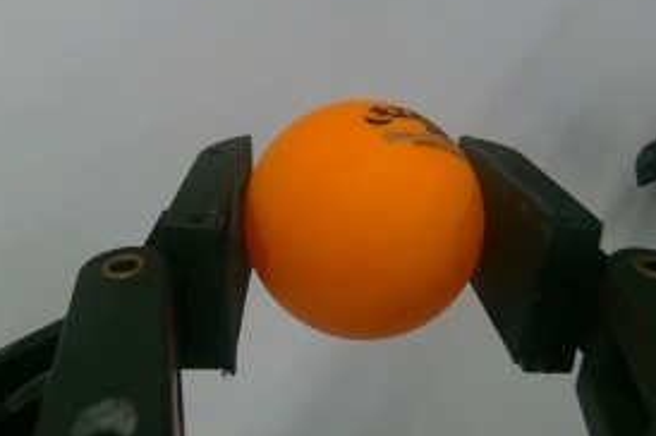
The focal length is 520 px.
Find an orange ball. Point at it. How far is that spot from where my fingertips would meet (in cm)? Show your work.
Where the fingertips would meet: at (346, 207), depth: about 11.4 cm
Orange ball: at (362, 197), depth: about 8.1 cm
Forward = object depth - fingertip depth = 8.1 - 11.4 = -3.3 cm
Right of the fingertips: about 0.0 cm
Down from the fingertips: about -0.4 cm
Total distance = sqrt(forward^2 + right^2 + down^2) = sqrt((-3.3)^2 + 0.0^2 + (-0.4)^2) = 3.3 cm
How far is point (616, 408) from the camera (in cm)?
6.8
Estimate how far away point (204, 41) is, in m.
0.293
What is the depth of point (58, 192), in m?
0.237
